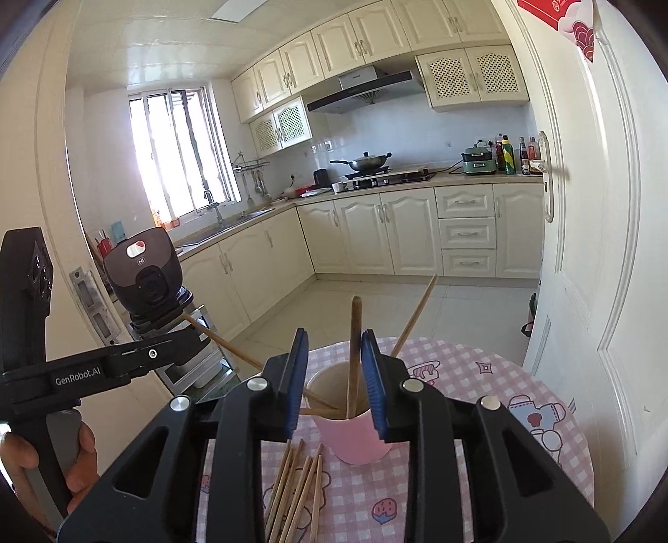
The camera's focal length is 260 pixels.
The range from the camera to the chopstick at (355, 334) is 12.5 centimeters.
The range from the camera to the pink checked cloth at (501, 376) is 28.2 centimeters.
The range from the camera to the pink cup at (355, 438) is 20.7 centimeters.
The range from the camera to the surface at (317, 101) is 171.5 centimeters.
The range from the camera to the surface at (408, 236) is 180.0 centimeters.
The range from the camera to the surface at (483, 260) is 156.7 centimeters.
